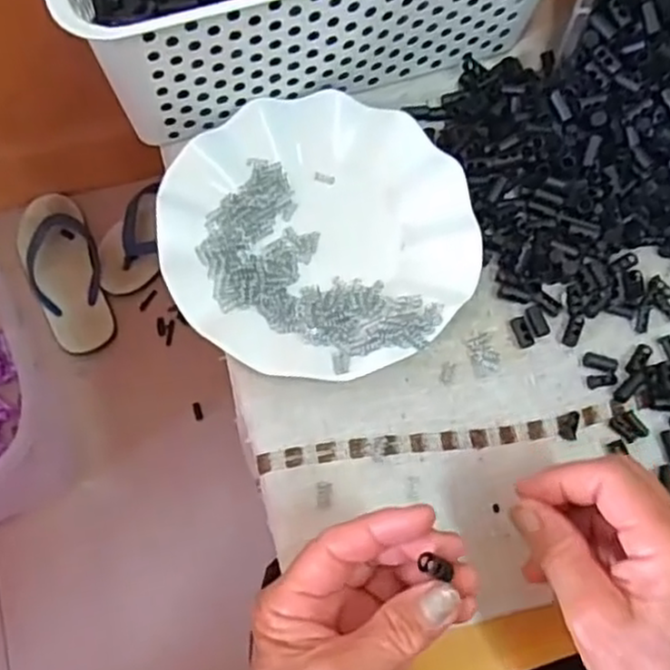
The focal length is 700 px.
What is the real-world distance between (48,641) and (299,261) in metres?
0.64

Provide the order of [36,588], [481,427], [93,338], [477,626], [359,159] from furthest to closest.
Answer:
[93,338]
[36,588]
[359,159]
[481,427]
[477,626]

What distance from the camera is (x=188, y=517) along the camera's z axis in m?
0.91

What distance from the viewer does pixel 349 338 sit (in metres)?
0.40

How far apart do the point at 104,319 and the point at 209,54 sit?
1.930 ft

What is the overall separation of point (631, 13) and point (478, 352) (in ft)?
0.70

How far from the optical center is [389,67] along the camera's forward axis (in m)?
0.46

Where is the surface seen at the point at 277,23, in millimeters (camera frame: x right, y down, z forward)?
(-31, -168, 383)

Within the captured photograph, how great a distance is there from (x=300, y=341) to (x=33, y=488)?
58.2 centimetres

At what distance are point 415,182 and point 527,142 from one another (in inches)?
2.79

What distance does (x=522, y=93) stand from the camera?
44.4 centimetres

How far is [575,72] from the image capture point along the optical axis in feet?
1.41

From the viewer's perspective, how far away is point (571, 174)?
433 mm

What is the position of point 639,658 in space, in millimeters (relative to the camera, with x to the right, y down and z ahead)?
(121, 129, 278)

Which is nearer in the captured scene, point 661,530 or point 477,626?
point 661,530

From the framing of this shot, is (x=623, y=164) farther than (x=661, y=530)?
Yes

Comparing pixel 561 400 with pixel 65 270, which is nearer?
pixel 561 400

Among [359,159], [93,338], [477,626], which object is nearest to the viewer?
[477,626]

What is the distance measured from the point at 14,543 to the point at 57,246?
0.38 m

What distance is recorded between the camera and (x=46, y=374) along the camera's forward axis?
0.86 meters

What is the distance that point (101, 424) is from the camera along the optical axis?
2.905 feet

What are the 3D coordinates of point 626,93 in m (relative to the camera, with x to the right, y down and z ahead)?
(0.172, -0.142, 0.422)

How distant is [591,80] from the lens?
42.7 centimetres
